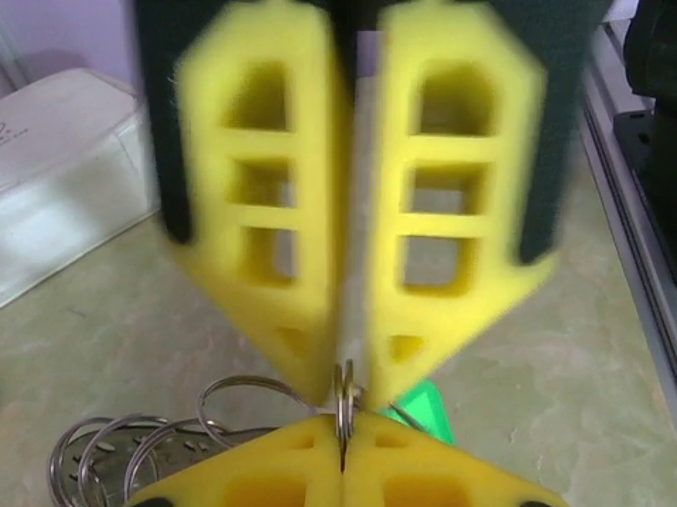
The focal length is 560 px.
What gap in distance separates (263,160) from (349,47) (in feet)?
0.086

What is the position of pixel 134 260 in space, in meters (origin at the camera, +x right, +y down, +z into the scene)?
(-0.175, 0.006, 0.475)

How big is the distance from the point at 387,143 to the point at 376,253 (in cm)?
1.6

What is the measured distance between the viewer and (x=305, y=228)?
0.261ft

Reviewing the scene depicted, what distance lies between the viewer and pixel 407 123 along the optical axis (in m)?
0.072

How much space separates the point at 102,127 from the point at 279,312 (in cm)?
45.6

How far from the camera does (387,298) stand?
3.22 inches

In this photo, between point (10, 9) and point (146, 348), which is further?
point (10, 9)

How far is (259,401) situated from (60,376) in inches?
6.19

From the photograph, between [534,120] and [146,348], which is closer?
[534,120]

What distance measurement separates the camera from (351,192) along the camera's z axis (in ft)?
0.317

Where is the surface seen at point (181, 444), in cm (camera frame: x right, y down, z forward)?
(-8.5, 10.3, 30.3)

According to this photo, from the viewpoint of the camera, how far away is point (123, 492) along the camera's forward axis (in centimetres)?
28.5

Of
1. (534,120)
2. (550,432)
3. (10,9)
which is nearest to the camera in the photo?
(534,120)

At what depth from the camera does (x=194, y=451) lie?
0.300 meters

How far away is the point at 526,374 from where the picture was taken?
30.9 cm

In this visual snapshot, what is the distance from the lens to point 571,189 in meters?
0.417
